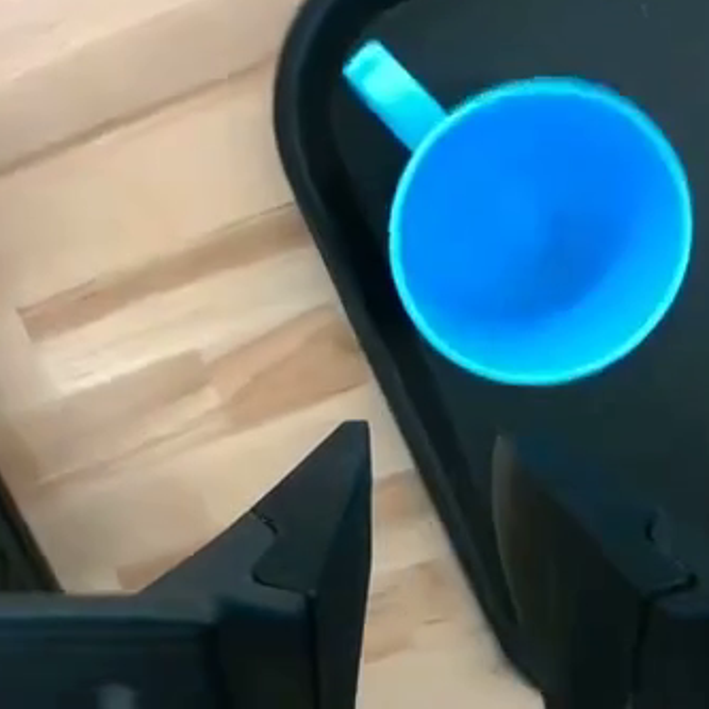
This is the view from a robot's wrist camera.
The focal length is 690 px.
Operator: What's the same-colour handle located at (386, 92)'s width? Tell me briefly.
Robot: About 1.5 centimeters.
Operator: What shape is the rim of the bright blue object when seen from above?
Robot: Its rim is round.
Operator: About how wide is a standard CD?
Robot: A standard CD is about 12 centimetres across.
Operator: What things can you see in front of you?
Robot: A blue cup, a black tray, a wooden surface and black gripper fingers.
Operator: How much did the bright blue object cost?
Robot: Can't tell from the photo.
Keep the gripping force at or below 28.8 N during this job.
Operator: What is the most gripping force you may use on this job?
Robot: The gripping force limit is 28.8 N.
